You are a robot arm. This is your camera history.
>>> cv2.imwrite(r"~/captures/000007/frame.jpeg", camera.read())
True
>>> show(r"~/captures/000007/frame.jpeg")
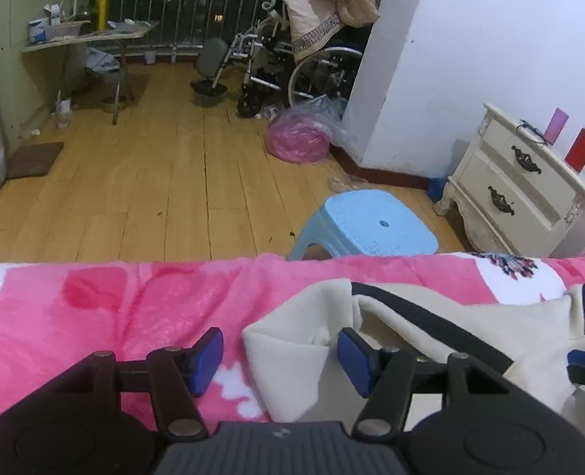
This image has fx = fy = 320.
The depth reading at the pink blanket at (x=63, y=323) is 0.14 metres.
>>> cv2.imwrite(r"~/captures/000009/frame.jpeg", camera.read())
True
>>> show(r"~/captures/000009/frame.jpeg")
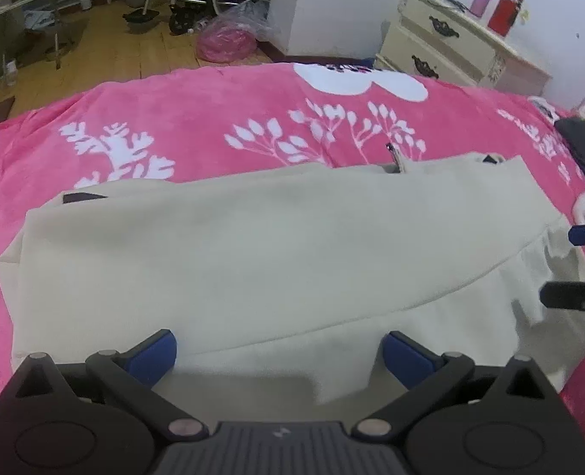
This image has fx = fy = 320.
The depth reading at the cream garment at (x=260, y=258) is 0.16 metres.
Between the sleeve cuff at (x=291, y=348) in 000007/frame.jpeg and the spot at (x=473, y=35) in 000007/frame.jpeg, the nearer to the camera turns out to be the sleeve cuff at (x=291, y=348) in 000007/frame.jpeg.
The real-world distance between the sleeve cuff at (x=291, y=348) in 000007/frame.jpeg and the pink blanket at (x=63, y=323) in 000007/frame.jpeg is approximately 0.13 metres.
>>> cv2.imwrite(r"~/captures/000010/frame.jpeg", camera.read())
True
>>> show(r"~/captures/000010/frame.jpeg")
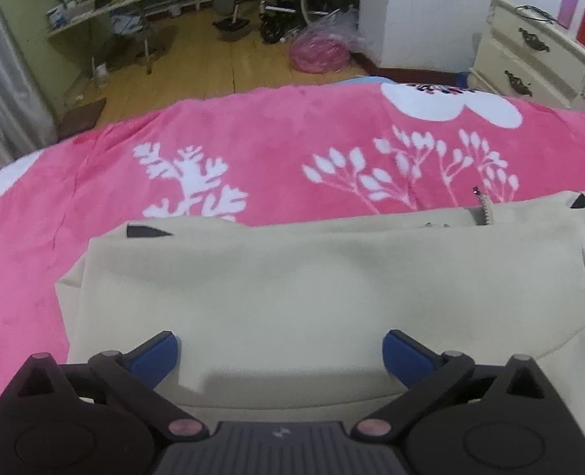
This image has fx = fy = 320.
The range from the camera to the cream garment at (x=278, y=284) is 0.15 metres.
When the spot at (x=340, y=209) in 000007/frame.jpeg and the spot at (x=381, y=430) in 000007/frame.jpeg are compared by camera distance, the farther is the spot at (x=340, y=209) in 000007/frame.jpeg.
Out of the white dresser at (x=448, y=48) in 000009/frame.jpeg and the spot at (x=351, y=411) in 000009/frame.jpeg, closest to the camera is the spot at (x=351, y=411) in 000009/frame.jpeg.
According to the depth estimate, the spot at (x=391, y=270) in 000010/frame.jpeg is 0.15 metres from the camera.
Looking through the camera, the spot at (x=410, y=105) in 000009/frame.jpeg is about 0.36 metres away.
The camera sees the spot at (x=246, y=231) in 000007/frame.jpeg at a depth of 0.98 metres.
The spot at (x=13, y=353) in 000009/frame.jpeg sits 0.11 metres from the camera.
